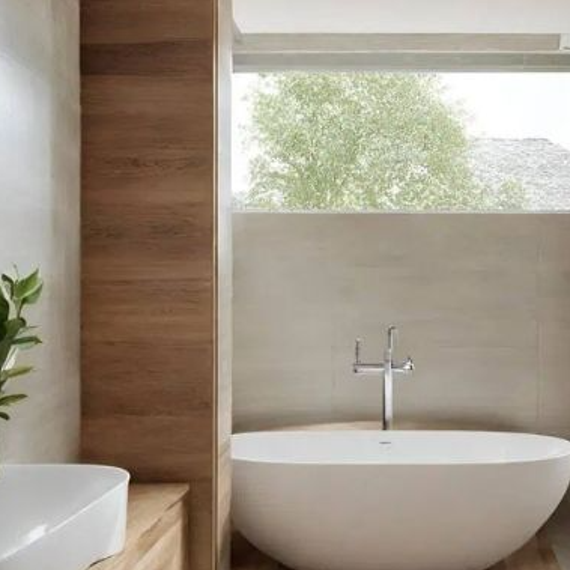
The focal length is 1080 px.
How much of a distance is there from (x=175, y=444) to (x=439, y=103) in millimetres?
2616

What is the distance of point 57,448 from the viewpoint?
3673 mm

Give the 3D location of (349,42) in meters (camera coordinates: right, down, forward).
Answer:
(0.34, -1.26, 5.64)

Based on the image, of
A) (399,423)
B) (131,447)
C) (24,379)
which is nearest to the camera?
(24,379)

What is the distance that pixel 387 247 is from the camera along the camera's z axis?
551 cm

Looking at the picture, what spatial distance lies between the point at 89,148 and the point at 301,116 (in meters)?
1.91

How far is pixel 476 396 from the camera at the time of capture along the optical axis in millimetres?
5471

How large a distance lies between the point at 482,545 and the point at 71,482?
6.56 ft

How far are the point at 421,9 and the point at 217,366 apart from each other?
2.06 meters

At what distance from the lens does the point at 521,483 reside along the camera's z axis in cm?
424

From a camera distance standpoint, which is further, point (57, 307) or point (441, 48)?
point (441, 48)

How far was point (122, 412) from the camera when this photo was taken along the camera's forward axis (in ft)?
13.0

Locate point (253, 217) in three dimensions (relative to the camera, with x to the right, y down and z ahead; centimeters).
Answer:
(-16, -35, 553)

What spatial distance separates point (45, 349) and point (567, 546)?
2740 mm

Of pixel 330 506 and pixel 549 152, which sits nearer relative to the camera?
pixel 330 506

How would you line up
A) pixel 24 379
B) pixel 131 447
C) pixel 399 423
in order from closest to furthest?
pixel 24 379
pixel 131 447
pixel 399 423

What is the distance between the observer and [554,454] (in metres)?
4.60

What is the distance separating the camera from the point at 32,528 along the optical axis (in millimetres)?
2811

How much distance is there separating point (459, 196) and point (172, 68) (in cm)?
218

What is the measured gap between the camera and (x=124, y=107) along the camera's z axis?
397cm

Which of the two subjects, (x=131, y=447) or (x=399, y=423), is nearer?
(x=131, y=447)

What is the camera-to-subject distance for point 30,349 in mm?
3380

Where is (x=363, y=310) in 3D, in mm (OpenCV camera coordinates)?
(401, 131, 5506)
